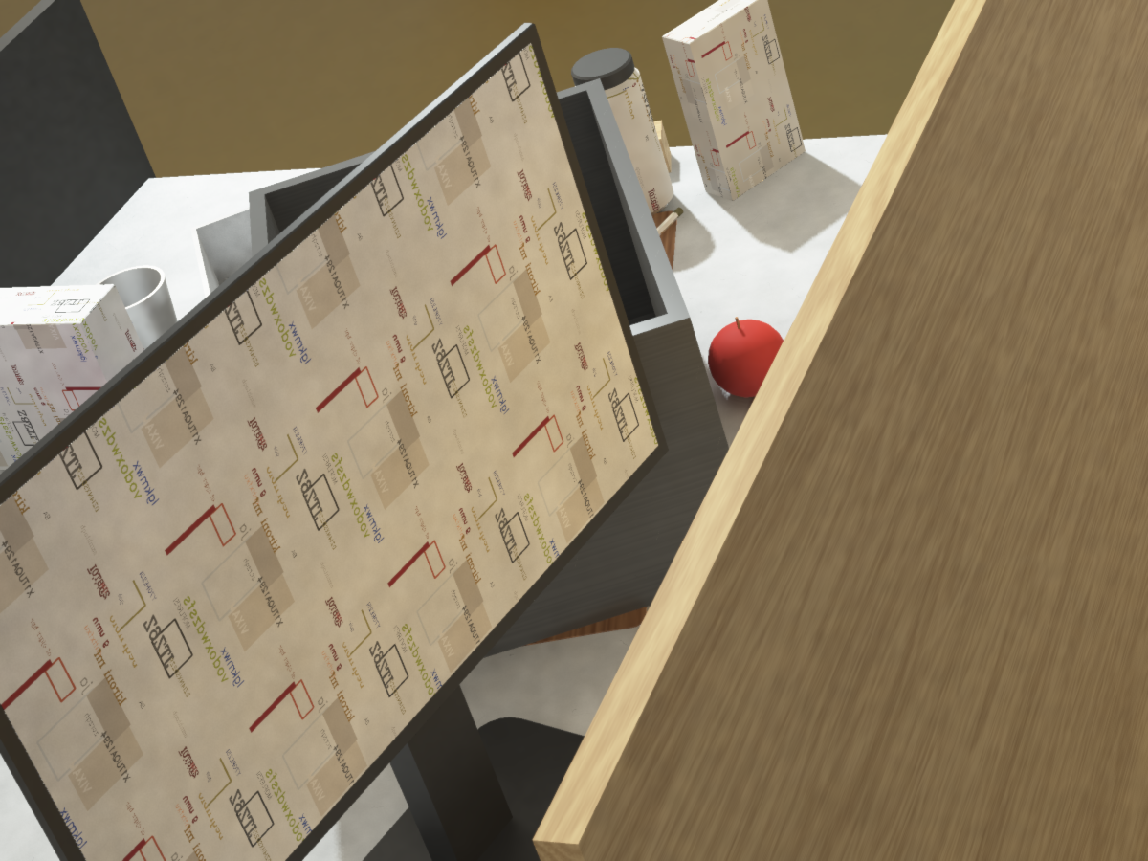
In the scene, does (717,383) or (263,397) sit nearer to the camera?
(263,397)

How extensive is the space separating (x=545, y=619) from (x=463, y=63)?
282.1 centimetres

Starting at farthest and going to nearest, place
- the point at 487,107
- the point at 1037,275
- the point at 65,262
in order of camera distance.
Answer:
the point at 65,262, the point at 1037,275, the point at 487,107

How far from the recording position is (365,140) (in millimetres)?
4232

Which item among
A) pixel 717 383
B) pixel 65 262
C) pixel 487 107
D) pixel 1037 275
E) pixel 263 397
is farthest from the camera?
pixel 65 262

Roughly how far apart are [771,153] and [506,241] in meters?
0.765

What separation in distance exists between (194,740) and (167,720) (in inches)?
0.99

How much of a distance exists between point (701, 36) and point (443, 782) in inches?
32.87

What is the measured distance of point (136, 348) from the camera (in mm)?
2026

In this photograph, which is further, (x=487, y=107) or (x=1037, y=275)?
(x=1037, y=275)

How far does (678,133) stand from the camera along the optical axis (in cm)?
391.8

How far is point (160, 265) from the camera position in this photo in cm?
236.1

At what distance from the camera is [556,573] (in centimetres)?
152.6

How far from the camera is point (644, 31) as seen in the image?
14.047ft

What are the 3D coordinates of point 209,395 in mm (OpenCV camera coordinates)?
(-195, -19, 1258)

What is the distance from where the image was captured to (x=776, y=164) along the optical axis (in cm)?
216.4

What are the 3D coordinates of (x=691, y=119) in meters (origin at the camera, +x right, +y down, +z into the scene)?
(0.105, -0.280, 2.122)

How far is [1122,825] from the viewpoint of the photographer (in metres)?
1.712

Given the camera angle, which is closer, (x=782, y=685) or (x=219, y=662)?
(x=782, y=685)

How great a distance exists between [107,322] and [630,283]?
1.453 feet

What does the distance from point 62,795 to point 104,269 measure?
1241mm

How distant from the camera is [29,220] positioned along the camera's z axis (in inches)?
92.97

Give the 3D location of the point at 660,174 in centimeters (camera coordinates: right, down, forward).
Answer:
(7.9, -23.3, 214.6)
